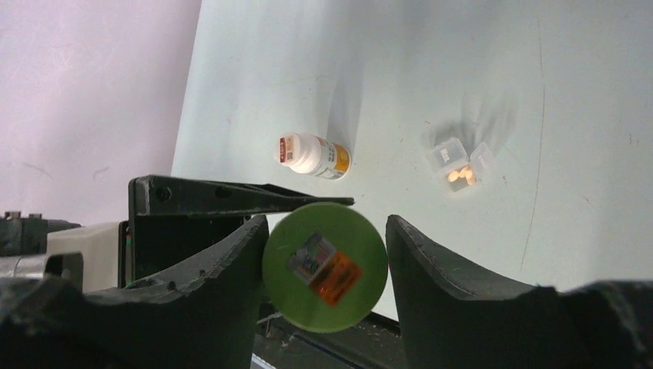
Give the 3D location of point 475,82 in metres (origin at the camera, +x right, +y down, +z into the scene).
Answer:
(0.165, -0.117, 0.371)

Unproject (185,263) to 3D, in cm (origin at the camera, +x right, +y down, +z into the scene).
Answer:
(-4.1, 2.2, 9.3)

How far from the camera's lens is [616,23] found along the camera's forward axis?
305 millimetres

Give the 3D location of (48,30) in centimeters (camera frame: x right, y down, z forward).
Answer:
(-48.1, -26.7, 56.3)

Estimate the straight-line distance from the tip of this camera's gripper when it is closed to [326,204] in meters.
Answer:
0.024

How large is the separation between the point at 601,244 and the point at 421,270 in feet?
0.977

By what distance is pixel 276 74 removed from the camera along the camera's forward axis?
558mm

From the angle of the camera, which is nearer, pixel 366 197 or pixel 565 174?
pixel 565 174

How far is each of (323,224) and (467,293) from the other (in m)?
0.067

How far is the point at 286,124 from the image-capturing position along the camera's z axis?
0.533 metres

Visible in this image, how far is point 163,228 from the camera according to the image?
0.605 feet

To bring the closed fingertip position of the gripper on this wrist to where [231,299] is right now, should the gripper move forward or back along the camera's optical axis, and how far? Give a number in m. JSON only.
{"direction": "back", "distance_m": 0.057}

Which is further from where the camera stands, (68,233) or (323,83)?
(323,83)

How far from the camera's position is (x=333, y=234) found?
126 millimetres

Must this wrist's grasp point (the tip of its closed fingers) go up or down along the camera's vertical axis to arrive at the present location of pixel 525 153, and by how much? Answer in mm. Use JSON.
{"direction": "up", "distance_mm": 50}

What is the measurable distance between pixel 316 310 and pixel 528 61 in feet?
1.160

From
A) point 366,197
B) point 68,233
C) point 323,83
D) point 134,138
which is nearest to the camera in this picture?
point 68,233

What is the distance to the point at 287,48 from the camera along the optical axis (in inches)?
21.66

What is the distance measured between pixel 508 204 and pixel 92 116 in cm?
71.6

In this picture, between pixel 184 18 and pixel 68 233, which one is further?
pixel 184 18

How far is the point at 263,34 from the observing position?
588mm

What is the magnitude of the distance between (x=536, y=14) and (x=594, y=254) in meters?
0.248

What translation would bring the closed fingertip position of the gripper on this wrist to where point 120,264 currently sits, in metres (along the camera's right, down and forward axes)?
(-0.111, 0.025, 0.026)

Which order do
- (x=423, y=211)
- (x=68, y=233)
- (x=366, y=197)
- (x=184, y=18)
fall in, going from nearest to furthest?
(x=68, y=233)
(x=423, y=211)
(x=366, y=197)
(x=184, y=18)

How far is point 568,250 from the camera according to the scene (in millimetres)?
307

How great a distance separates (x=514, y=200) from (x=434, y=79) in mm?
168

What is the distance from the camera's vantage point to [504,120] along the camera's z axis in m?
0.350
